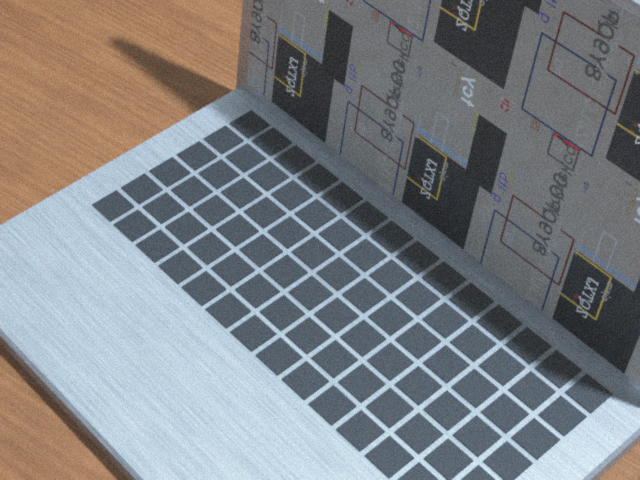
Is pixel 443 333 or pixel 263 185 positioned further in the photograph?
pixel 263 185

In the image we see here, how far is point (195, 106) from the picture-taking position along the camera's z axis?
0.772 m

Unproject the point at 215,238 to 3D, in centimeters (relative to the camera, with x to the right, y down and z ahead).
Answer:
(-5.4, -0.1, 68.6)

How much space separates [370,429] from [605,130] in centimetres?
17.2

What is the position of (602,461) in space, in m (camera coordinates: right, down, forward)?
(0.129, 0.101, 0.601)

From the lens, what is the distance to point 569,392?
62.5cm

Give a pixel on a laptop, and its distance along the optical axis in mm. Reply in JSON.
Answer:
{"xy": [359, 255], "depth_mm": 680}

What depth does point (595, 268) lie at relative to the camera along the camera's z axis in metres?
0.608

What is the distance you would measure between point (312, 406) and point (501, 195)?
13.6 centimetres

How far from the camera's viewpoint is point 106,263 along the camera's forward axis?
67.5 centimetres

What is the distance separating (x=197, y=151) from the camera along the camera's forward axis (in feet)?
2.390

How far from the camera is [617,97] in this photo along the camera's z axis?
555 mm

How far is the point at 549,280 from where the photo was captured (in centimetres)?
63.5

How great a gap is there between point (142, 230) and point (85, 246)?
30mm

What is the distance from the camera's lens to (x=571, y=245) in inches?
24.15

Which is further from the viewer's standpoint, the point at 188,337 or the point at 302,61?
the point at 302,61

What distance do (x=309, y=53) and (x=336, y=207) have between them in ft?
0.272

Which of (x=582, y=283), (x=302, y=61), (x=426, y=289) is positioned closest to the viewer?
(x=582, y=283)
